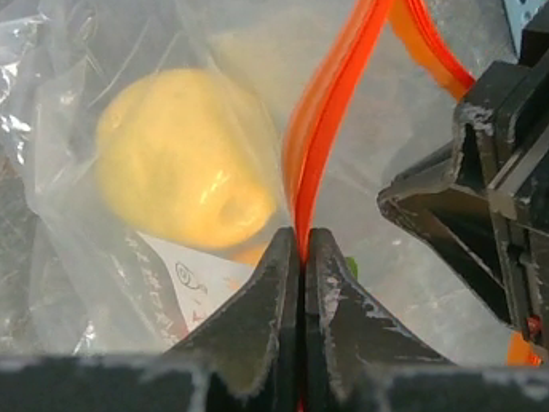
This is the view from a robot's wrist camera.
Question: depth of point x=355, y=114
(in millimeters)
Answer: 424mm

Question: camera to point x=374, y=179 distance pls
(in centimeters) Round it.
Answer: 43cm

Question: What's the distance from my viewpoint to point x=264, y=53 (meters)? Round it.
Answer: 0.36m

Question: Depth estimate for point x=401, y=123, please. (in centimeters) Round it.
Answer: 44cm

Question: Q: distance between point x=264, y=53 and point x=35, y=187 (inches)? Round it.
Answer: 6in

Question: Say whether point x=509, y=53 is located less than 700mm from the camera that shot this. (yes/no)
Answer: yes

